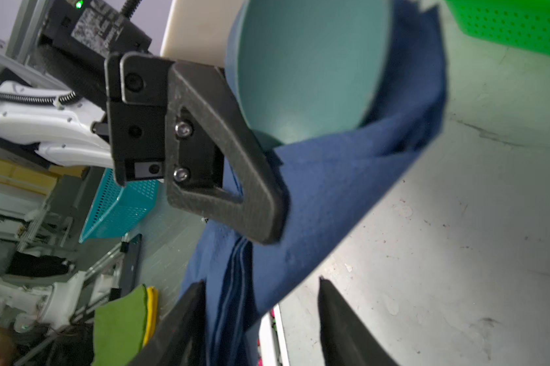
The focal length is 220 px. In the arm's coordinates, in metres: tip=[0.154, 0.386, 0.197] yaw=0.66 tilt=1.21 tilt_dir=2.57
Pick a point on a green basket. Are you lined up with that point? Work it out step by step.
Green basket: pixel (501, 18)
Spot straight below the gripper: (255, 291)
Offset right in the image ≈ 0.176 m
Offset up in the image ≈ 0.194 m
Image right, in the arm's axes = (cos(yaw), sin(yaw)) = (cos(0.66), sin(0.66)) = (0.790, 0.613)
Image up, in the arm's axes = (-sin(yaw), cos(yaw)) = (-0.613, 0.790)
Move = offset right · image right + offset up · image up = 0.176 · (0.790, 0.613) + 0.194 · (-0.613, 0.790) = (0.020, 0.261) m
New position = tip + move = (0.154, 0.386) + (0.020, 0.261) = (0.174, 0.647) m
Distance to move = √(0.020² + 0.261²) = 0.262 m
Lined up (within 0.02 m)? 0.262 ≥ 0.02, so no
